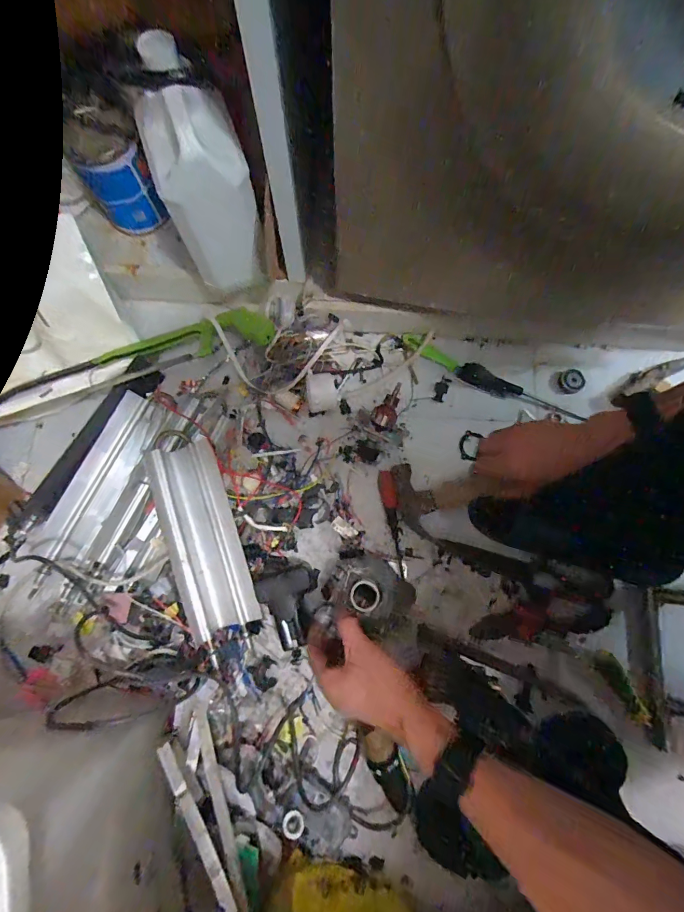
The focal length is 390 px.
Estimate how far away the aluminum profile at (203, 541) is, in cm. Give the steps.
Edge pixels: (152, 449), (209, 641)
True span ≈ 27.9 cm
Span in pixels = √((209 - 152)² + (641 - 449)²) = 200 px
Depth = focal length · true span / span in pixels = 390 · 27.9 / 200 = 54.4 cm
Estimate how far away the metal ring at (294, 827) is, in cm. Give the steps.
Edge pixels: (293, 809), (293, 841)
True span ≈ 3.9 cm
Span in pixels = 841 - 809 = 32 px
Depth = focal length · true span / span in pixels = 390 · 3.9 / 32 = 47.5 cm
